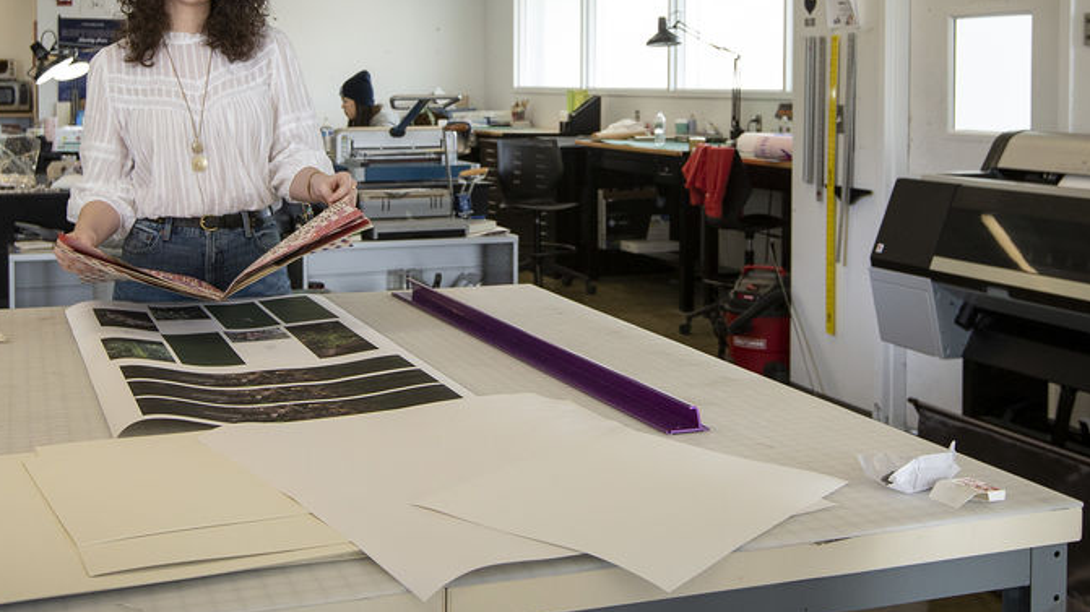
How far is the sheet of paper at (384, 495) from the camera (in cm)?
117.4
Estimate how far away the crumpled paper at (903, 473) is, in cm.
118.4
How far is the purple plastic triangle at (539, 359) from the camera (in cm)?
153.9
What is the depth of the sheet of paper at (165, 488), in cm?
110.0
